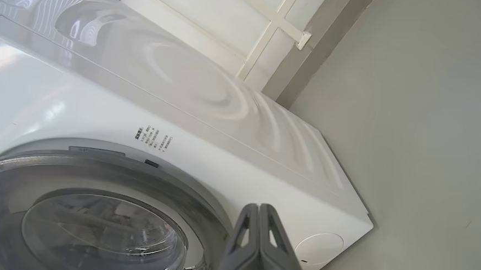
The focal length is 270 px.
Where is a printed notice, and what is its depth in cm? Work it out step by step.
Location: (150, 136)
Endpoints: (138, 130), (169, 145)
Span in pixels = sqrt((169 - 138)^2 + (145 - 130)^2) = 34 px
Actual span: about 4.5 cm
Depth = focal length * actual span / span in pixels = 270 * 4.5 / 34 = 35.7 cm
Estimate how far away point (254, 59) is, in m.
1.08
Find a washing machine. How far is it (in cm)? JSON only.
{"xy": [94, 149], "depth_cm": 34.3}
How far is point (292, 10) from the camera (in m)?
1.07
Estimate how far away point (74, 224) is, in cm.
46.5
